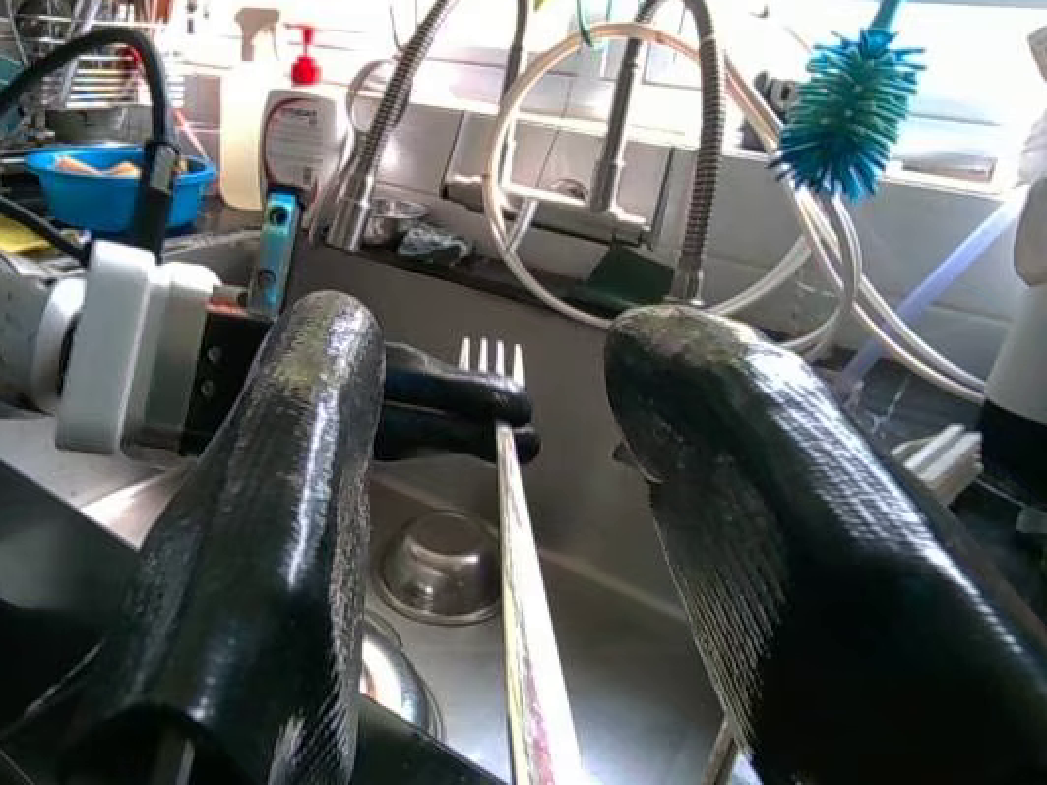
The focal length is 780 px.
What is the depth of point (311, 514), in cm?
6.0
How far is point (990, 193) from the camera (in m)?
0.49
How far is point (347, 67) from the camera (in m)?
0.77
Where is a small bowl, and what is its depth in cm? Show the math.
Pixel: (441, 565)
Edges: (438, 512), (438, 622)
Apparent span = 622 − 512 = 110 px
Real span ≈ 9.4 cm
Distance = focal length × real span / apparent span = 780 × 9.4 / 110 = 66.7 cm
